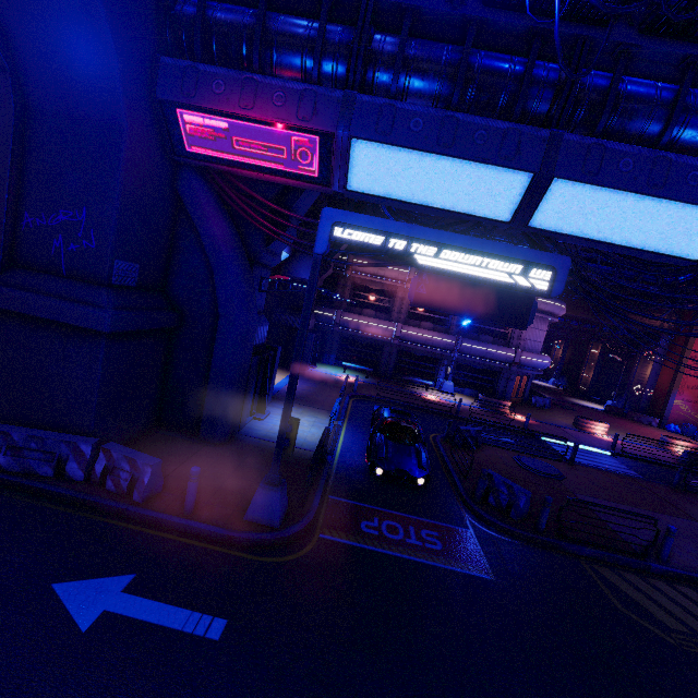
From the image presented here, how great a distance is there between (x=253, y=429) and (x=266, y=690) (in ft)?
29.0

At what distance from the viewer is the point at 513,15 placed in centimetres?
787

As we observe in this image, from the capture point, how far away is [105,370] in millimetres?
8773

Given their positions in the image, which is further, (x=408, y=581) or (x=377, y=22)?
(x=377, y=22)

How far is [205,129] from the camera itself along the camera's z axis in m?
9.24

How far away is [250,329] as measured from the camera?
451 inches

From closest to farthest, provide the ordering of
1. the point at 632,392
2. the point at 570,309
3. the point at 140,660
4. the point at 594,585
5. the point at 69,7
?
the point at 140,660, the point at 69,7, the point at 594,585, the point at 570,309, the point at 632,392

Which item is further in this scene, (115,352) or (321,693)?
(115,352)

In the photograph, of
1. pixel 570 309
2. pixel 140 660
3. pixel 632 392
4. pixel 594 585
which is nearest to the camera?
pixel 140 660

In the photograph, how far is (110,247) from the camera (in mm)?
8688

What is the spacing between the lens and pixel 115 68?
7.74 m

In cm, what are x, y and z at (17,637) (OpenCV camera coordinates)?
(-465, 406, 491)

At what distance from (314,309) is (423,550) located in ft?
73.2

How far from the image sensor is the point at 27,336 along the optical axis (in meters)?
8.64

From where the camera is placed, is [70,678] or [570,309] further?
[570,309]

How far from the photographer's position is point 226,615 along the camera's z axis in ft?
19.3

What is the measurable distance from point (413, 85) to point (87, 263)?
9249 mm

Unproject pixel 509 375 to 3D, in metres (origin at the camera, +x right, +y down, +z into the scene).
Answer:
(13.40, 2.23, 29.08)

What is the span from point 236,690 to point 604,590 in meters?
8.85

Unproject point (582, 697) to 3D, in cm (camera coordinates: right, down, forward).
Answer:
(390, 581, 582)

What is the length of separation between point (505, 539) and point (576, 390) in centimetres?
4613

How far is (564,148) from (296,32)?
7.06m

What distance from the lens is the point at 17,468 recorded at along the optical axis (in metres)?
7.96
